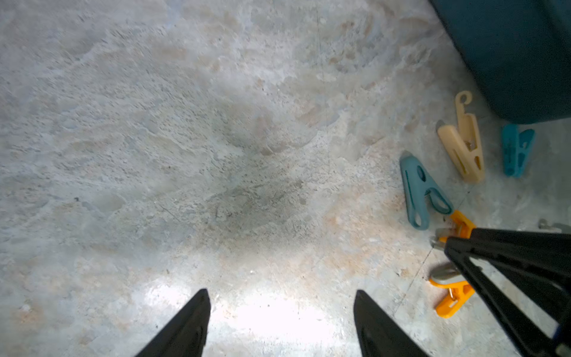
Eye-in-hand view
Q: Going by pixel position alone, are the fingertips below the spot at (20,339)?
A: no
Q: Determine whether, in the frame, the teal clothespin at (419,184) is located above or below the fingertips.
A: above
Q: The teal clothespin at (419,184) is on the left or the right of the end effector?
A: right
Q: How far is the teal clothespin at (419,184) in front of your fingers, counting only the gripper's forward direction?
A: 8.2 cm
